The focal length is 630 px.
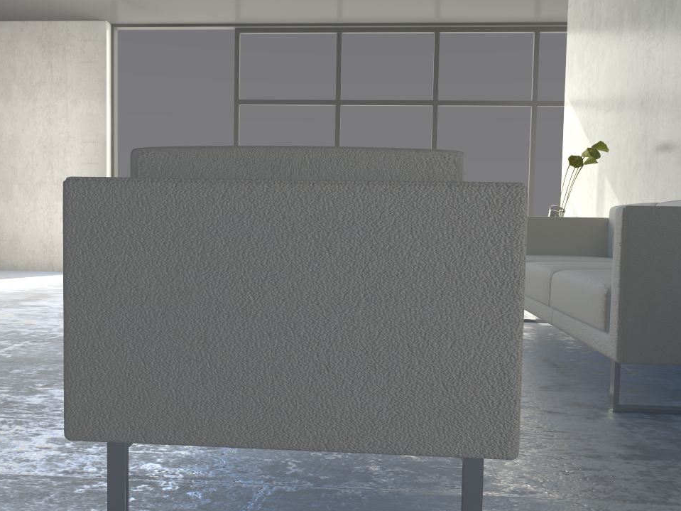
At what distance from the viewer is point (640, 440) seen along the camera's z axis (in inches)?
62.3

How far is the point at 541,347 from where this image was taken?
110 inches

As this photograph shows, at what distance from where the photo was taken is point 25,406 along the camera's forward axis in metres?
1.75

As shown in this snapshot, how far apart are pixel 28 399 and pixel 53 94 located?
208 inches

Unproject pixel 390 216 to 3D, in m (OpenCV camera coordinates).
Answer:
(0.08, -0.06, 0.99)

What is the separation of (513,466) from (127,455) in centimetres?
82

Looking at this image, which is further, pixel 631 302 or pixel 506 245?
pixel 631 302

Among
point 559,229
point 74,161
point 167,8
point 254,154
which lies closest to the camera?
point 254,154

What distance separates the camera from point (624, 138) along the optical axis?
3.89 meters

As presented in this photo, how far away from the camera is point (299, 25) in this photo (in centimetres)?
623

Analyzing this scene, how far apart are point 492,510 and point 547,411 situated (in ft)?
2.34

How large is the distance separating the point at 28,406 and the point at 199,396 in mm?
990

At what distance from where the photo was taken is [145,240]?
101 cm

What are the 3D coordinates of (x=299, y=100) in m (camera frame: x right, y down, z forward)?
(-0.41, -1.55, 6.31)

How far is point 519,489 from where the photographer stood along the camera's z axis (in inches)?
49.8

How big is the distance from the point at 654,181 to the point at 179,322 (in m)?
3.18

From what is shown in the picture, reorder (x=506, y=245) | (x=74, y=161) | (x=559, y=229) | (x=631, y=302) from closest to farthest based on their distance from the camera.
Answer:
(x=506, y=245)
(x=631, y=302)
(x=559, y=229)
(x=74, y=161)

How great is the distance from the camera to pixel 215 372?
3.34ft

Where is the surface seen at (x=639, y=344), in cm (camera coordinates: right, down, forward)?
(83, 25, 175)

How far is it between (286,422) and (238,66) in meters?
5.81

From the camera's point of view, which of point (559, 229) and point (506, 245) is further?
point (559, 229)

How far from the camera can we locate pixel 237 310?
1.01 meters
